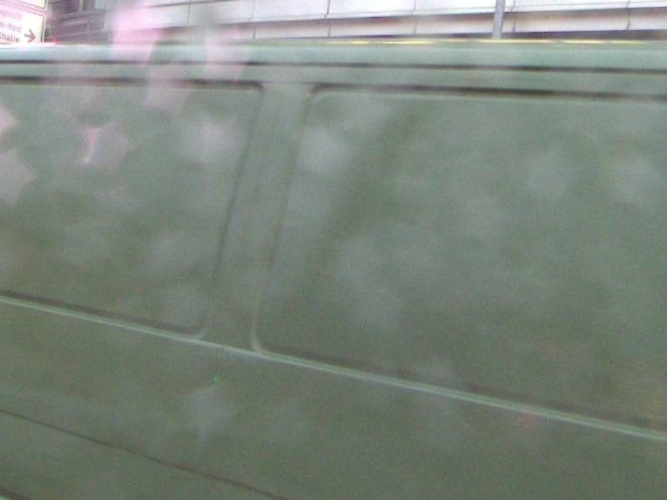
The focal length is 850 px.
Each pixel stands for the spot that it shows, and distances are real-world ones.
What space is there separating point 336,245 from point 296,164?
0.65 feet

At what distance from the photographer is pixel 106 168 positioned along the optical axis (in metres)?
1.83

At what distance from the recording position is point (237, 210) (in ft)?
5.21

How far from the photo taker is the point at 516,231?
134cm

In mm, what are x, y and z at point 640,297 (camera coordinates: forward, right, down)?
(1217, 430, 63)

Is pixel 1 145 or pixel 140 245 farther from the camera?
pixel 1 145

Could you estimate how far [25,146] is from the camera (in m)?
2.03

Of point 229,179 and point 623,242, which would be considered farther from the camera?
point 229,179

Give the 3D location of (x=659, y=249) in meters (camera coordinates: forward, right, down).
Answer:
(1.24, 0.46, 0.00)

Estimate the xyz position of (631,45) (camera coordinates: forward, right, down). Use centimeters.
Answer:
(149, 51, -34)

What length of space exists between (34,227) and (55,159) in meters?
0.16

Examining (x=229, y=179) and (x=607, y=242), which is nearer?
(x=607, y=242)

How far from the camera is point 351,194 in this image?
1.63 metres

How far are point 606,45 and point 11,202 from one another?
1.36 meters

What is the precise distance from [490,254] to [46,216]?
1.11 metres

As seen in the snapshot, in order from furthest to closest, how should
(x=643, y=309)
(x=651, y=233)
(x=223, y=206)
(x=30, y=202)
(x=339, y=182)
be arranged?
(x=30, y=202) → (x=223, y=206) → (x=339, y=182) → (x=643, y=309) → (x=651, y=233)

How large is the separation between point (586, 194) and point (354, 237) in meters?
0.40

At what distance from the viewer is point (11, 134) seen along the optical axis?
2041mm

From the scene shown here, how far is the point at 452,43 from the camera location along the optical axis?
1646mm

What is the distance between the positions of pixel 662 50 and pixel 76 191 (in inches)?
48.0

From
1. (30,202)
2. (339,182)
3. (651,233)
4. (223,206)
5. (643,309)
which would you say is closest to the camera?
(651,233)

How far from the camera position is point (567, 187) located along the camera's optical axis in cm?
130

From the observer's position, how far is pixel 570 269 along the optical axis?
1.26m
